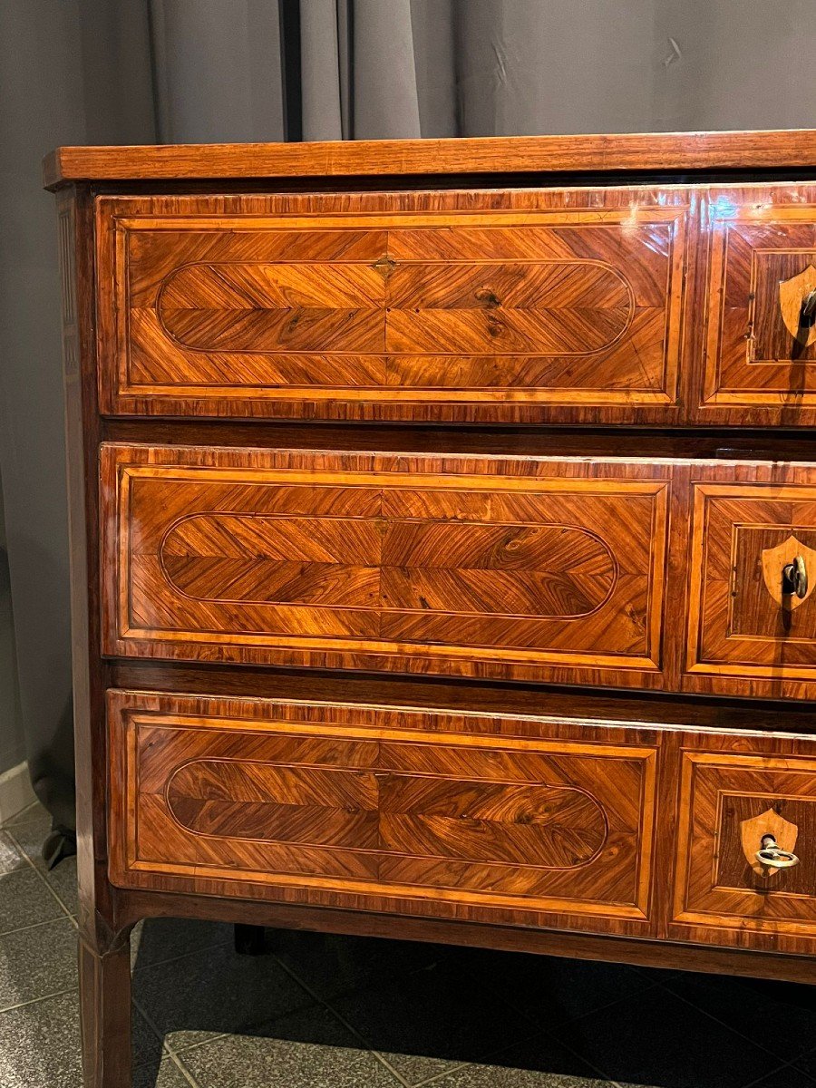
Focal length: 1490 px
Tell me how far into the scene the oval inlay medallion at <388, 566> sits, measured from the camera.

1.24 m.

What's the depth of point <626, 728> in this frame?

1.23 m.

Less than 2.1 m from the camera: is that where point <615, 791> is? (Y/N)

Y.

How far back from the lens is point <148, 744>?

1.30 m.

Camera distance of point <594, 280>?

1.18 m.

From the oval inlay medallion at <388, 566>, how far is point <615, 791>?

0.27 m.

